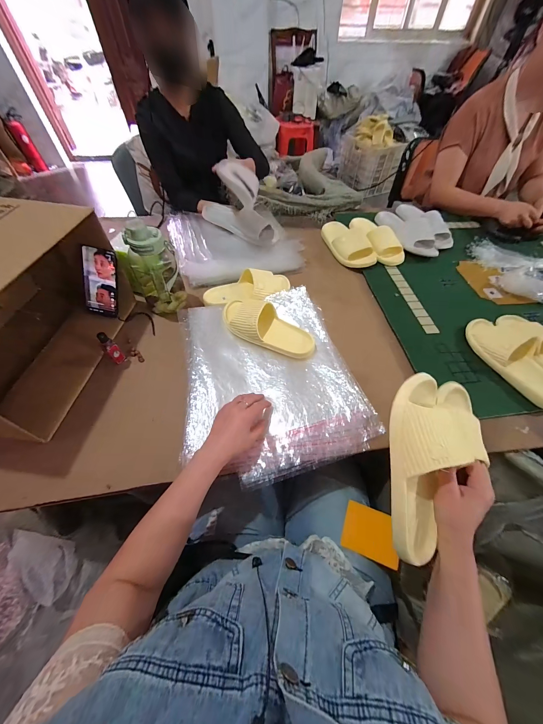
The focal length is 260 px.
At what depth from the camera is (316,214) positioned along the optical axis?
1.025 metres

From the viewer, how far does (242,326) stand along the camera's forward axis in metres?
0.613

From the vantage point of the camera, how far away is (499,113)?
0.892 m

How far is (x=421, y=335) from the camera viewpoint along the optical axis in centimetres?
66.7

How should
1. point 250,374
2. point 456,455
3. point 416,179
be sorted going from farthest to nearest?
point 416,179 > point 250,374 > point 456,455

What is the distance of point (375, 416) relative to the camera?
0.526 meters

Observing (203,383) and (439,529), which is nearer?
(439,529)

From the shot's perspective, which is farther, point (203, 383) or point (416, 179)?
point (416, 179)

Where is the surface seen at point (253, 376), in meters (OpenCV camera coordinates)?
(-0.040, 0.031, 0.572)

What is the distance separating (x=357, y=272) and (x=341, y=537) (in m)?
0.708

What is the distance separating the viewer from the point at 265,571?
1.178 ft

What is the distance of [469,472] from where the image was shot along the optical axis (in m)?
0.376

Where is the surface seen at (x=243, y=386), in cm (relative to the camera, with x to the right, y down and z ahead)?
(-6.1, 5.4, 55.6)

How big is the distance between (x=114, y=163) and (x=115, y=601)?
158.3 cm

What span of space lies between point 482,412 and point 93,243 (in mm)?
920

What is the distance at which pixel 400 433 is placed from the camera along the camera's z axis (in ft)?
1.205

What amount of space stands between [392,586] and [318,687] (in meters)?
0.414

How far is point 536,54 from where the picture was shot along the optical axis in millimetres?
790

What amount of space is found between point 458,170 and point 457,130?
136 mm

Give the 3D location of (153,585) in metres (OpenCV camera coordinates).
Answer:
(-0.157, 0.296, 0.339)

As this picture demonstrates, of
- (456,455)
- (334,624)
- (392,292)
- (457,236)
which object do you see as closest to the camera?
(334,624)

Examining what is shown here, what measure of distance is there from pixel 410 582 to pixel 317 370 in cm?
46.1

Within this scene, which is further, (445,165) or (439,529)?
(445,165)
